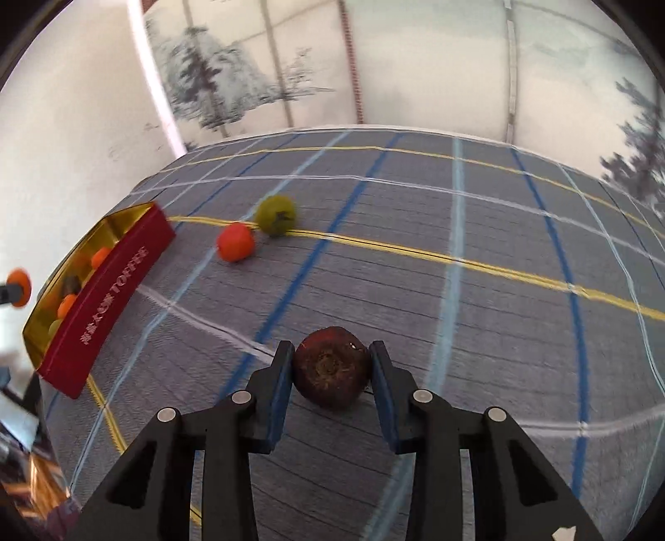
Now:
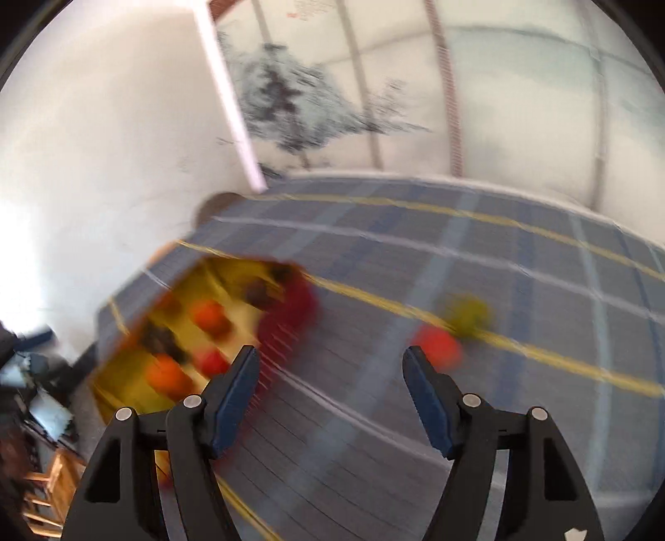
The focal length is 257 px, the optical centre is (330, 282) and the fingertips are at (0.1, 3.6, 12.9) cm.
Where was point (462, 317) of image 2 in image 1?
[266, 218]
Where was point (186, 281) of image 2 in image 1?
[91, 239]
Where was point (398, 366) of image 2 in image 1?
[212, 265]
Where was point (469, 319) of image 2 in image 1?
[272, 218]
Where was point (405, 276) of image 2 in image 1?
[248, 200]
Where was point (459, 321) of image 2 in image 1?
[264, 222]
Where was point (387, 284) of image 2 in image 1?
[229, 208]
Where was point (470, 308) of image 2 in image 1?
[271, 206]
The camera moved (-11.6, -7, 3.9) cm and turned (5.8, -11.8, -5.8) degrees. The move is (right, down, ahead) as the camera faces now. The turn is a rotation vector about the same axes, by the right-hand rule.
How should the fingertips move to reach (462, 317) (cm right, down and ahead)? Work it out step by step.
Match in image 1: (266, 218)
Lens distortion: too large to triangulate
Estimated depth ≈ 18.5 cm
Right of the camera ≈ 10.6 cm
Down from the camera ≈ 2.8 cm
From the fingertips = (right, down, depth) - fingertips = (10.6, 2.8, 18.5) - (0.1, 3.6, 12.9) = (10.5, -0.8, 5.6) cm
Would the fingertips close on that exact spot? no
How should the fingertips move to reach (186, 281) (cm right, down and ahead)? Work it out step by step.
Match in image 1: (91, 239)
Lens distortion: too large to triangulate
Estimated depth ≈ 30.4 cm
Right of the camera ≈ -19.2 cm
Down from the camera ≈ -0.1 cm
From the fingertips = (right, down, depth) - fingertips = (-19.2, -0.1, 30.4) - (0.1, 3.6, 12.9) = (-19.3, -3.7, 17.5) cm
Would the fingertips close on that exact spot? no
